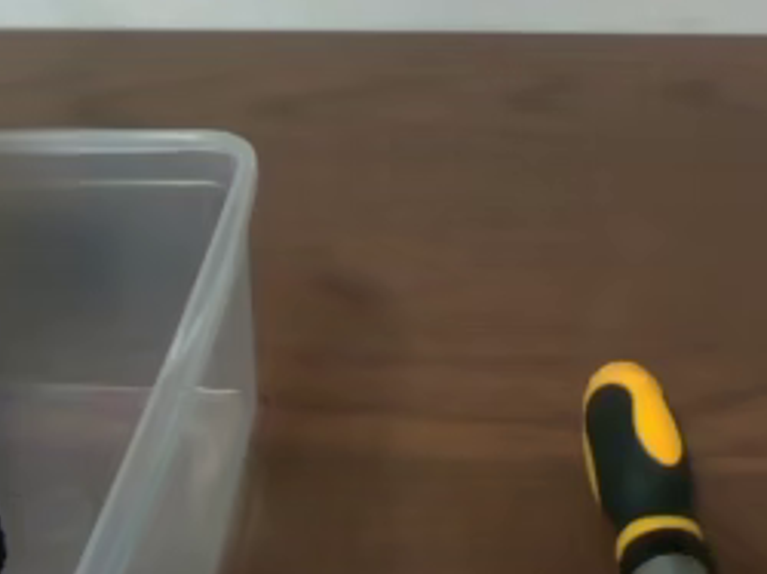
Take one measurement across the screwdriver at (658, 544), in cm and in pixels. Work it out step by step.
Physical size ≈ 2.3 cm
Edges: (618, 558), (700, 531)
Size in pixels = √((700 − 618)² + (558 − 531)²) = 86 px
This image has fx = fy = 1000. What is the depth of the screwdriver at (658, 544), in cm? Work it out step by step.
Distance = focal length × physical size ÷ size in pixels = 1000 × 2.3 ÷ 86 = 26.7 cm
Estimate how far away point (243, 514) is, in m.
0.304
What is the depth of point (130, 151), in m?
0.288
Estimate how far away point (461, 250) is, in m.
0.419
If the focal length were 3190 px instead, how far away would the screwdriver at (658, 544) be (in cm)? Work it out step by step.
Distance = focal length × physical size ÷ size in pixels = 3190 × 2.3 ÷ 86 = 85.3 cm
